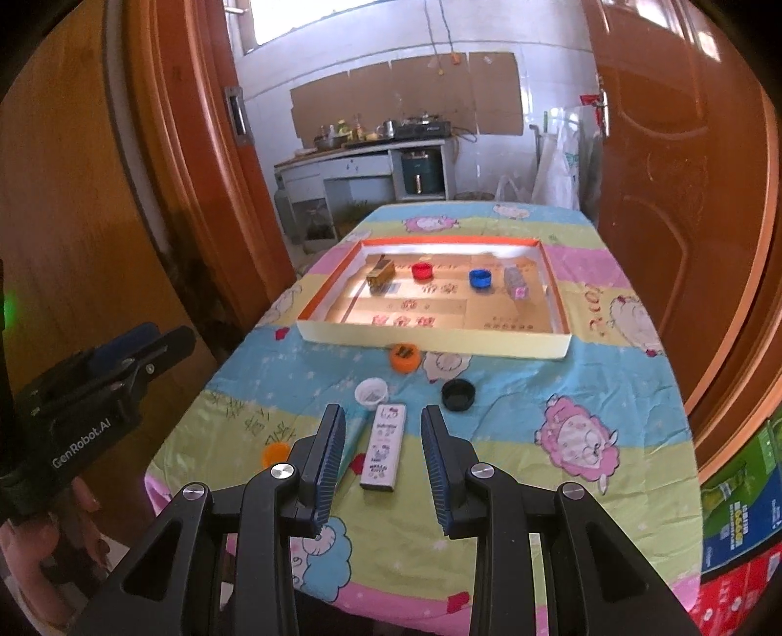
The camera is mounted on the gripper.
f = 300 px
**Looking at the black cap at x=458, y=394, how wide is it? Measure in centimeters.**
3.0

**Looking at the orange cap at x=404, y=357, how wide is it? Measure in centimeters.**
3.3

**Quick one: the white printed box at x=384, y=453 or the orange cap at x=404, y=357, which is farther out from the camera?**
orange cap

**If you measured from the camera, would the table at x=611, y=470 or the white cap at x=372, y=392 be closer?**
table

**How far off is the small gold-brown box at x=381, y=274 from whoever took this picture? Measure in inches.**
16.7

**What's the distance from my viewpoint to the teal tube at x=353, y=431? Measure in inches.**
9.7

